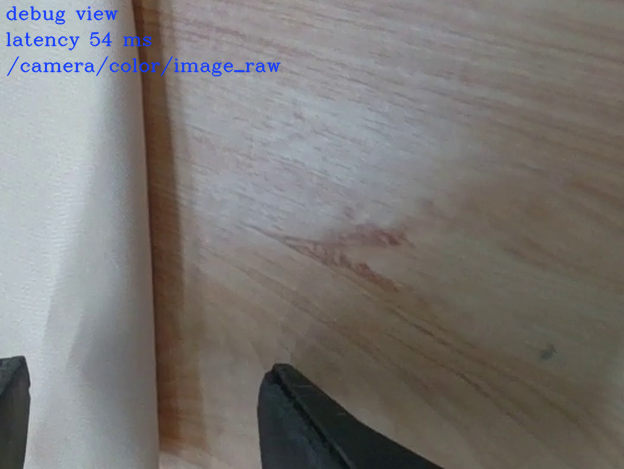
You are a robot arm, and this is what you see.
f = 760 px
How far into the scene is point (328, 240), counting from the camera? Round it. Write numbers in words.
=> Fifteen centimetres.
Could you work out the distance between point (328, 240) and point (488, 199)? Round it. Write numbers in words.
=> Three centimetres.
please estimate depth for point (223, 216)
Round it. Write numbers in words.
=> Fifteen centimetres.
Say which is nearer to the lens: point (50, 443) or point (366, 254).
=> Point (366, 254).
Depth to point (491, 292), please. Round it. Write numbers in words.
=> Fourteen centimetres.
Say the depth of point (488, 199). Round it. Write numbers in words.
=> Fourteen centimetres.
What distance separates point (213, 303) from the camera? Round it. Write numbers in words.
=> Sixteen centimetres.
